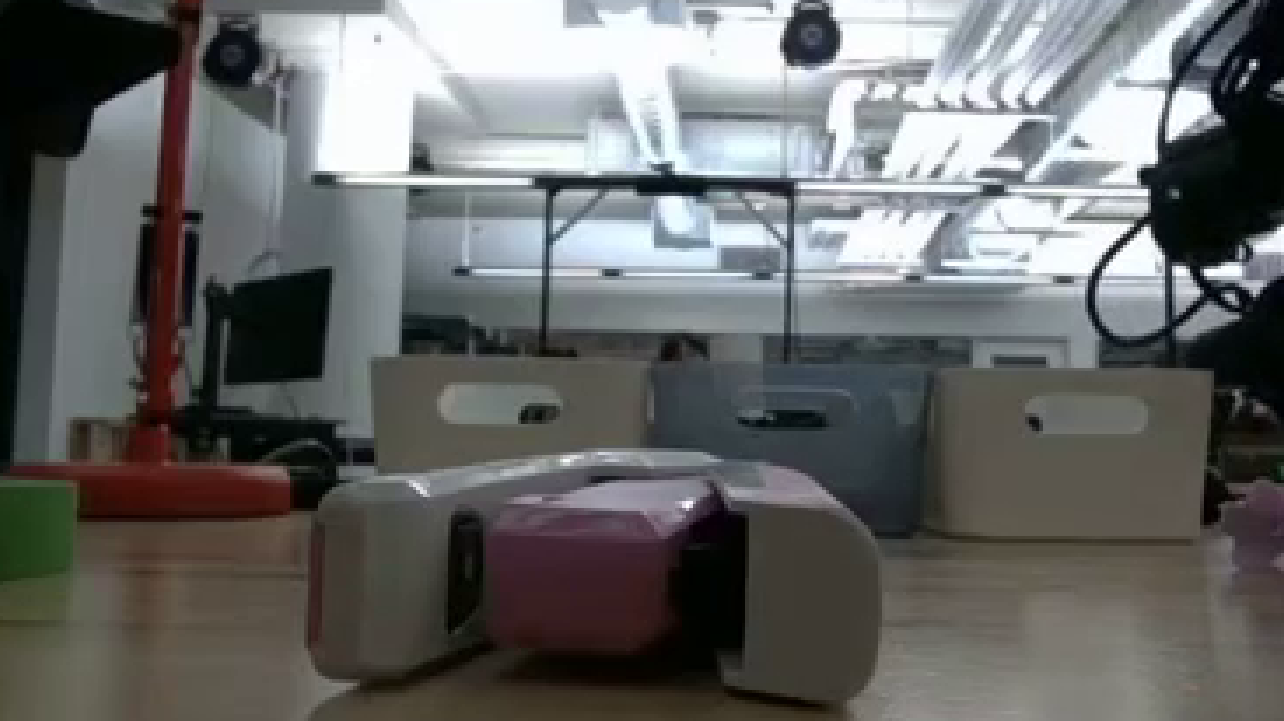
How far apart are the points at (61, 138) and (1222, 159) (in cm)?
55.9
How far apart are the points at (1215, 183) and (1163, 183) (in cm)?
3.6
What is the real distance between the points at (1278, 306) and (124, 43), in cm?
56.1
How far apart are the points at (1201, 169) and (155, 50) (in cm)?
52.1
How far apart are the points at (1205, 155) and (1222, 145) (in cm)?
1.1
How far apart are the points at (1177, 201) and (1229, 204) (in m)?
0.031
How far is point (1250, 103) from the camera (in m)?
0.603
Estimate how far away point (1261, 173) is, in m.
0.616
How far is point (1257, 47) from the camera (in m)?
0.596
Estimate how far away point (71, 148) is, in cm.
44.3
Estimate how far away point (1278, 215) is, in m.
0.629
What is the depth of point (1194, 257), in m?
0.660
